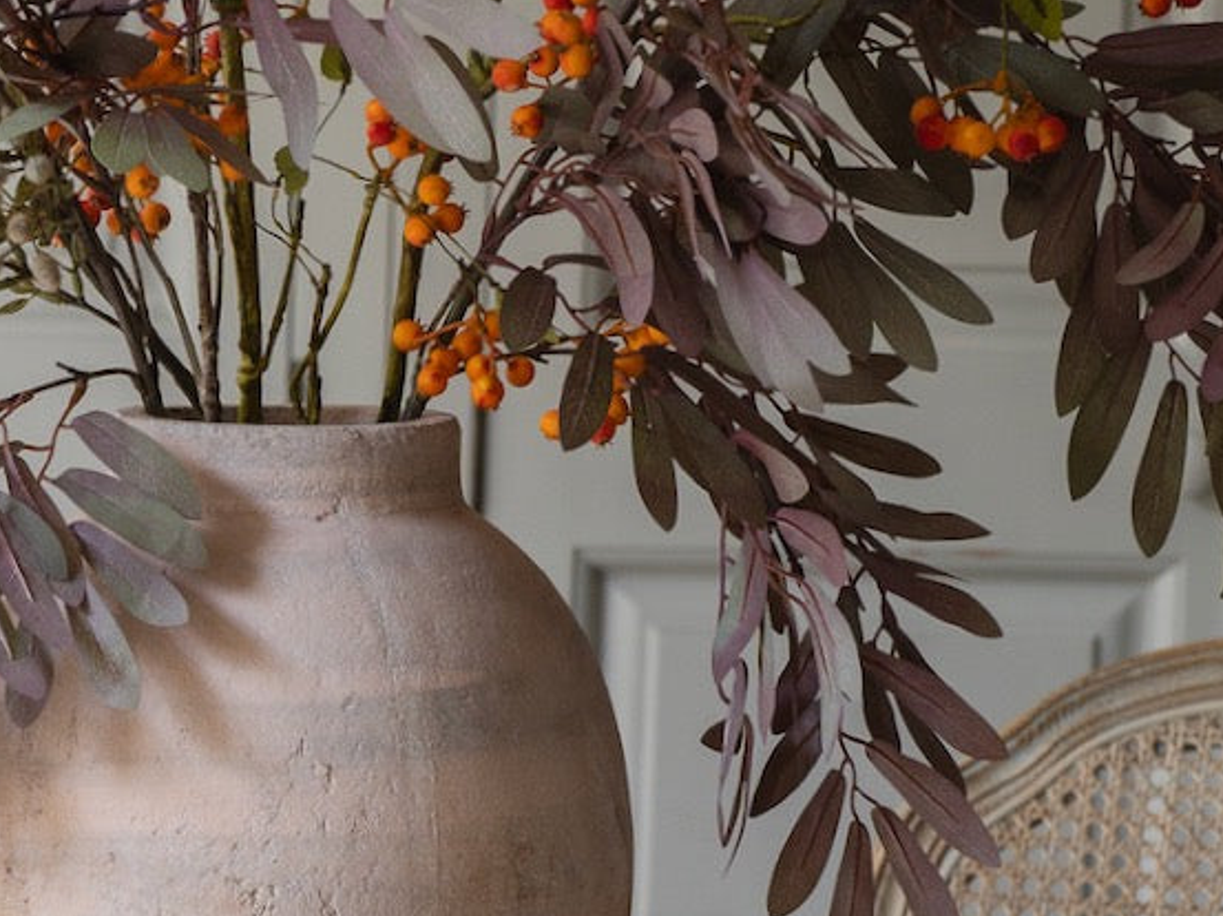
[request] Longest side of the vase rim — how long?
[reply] 12 centimeters.
